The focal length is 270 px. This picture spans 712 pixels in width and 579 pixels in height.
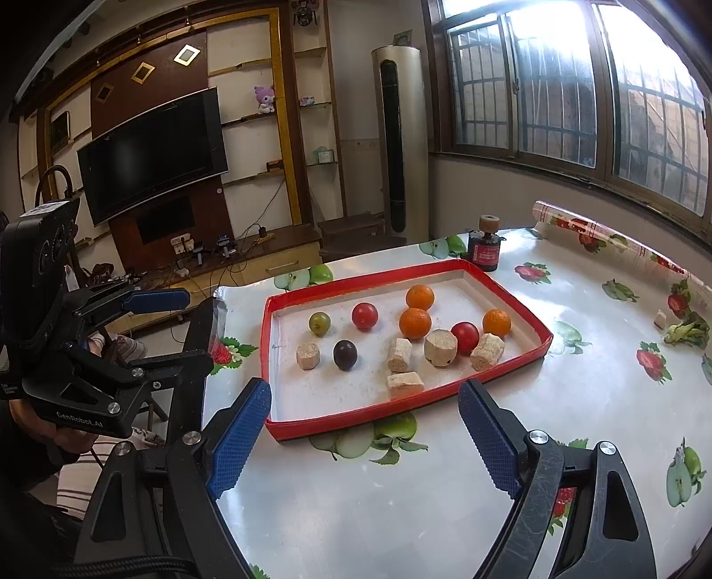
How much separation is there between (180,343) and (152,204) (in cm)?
109.1

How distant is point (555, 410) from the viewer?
202 millimetres

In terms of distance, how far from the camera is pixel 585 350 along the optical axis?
0.835 ft

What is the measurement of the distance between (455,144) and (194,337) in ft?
7.354

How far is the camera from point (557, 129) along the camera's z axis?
106.1 centimetres

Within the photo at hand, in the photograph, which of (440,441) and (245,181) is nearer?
(440,441)

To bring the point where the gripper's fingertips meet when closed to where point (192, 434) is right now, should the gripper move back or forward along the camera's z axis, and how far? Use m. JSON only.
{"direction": "back", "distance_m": 0.060}

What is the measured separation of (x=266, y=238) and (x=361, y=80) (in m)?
1.454

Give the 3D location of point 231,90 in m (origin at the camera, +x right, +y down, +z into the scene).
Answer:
(-0.957, -1.569, 1.345)

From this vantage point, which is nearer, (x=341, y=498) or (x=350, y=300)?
(x=341, y=498)

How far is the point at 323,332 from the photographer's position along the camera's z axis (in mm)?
319

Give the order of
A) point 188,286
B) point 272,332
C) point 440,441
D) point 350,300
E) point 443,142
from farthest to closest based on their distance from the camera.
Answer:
point 443,142 > point 188,286 > point 350,300 > point 272,332 > point 440,441

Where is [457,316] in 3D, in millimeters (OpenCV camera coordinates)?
(120, 12, 334)

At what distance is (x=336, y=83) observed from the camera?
5.016 ft

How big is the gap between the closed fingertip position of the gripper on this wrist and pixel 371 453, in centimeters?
10.8

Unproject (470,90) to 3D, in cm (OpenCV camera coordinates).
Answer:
(83.3, -168.6, 151.6)

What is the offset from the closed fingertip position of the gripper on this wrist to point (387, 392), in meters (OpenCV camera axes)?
(0.022, 0.044, 0.120)

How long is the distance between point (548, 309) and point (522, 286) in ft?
0.224

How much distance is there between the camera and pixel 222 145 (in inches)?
59.06

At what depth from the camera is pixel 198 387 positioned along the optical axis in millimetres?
247

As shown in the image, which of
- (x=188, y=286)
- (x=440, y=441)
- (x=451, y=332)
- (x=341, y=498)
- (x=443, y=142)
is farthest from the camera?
(x=443, y=142)

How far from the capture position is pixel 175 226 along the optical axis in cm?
168.8

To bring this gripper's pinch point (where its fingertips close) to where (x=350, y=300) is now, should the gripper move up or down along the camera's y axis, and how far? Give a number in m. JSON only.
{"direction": "up", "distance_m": 0.045}

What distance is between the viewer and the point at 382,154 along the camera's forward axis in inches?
71.21

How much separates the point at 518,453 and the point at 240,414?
0.302 ft

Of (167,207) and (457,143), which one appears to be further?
(457,143)

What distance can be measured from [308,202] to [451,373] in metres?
2.025
